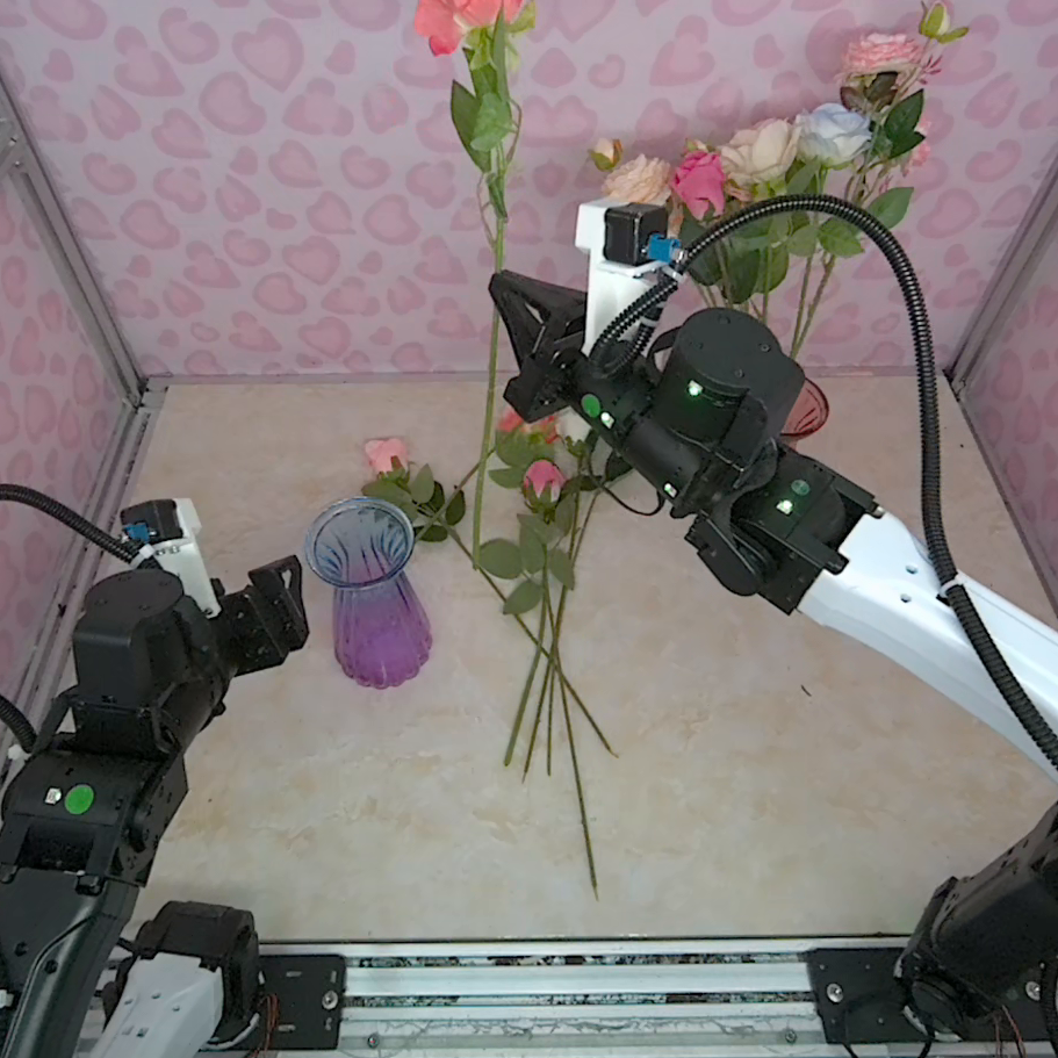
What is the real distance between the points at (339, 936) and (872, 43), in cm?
95.3
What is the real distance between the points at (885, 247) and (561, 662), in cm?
58.0
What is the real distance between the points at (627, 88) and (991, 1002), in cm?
88.6
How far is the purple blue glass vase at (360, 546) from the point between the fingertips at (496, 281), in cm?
34.6
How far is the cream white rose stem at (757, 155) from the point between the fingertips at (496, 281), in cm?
34.0
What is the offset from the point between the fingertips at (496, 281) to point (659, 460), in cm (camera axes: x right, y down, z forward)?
9.9, 12.5, -8.8
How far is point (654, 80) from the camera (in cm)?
95.0
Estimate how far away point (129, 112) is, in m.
0.969
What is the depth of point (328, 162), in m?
1.018
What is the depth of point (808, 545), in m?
0.482
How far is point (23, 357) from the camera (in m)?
1.018
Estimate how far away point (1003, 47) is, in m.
0.916
